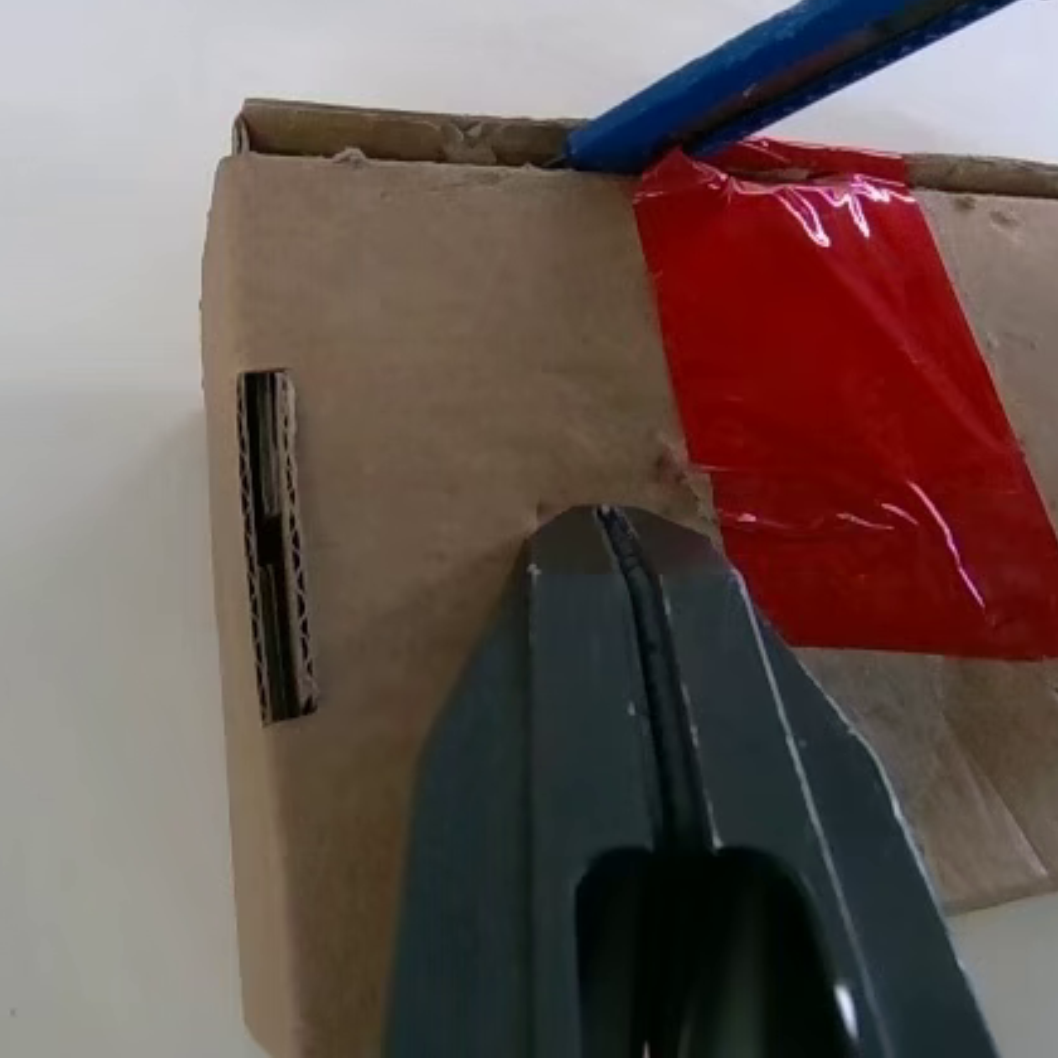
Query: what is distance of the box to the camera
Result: 10.9 centimeters
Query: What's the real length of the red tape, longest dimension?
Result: 6.7 centimeters
